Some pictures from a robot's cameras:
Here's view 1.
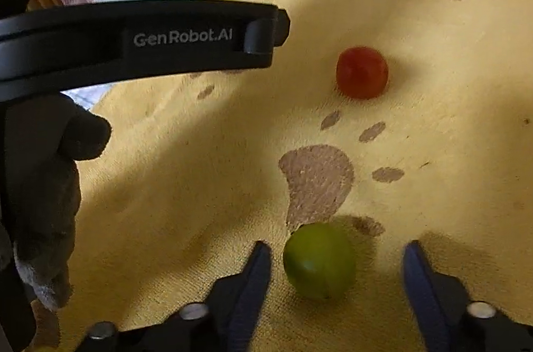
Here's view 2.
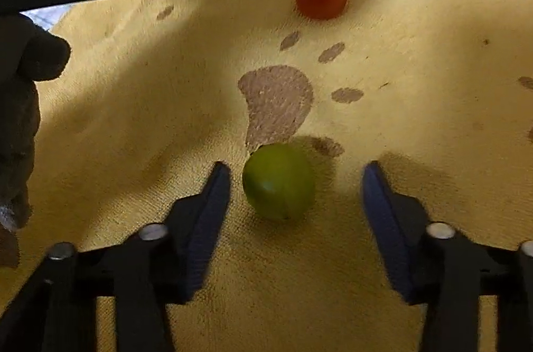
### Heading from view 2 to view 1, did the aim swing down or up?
up

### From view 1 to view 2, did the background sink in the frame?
no

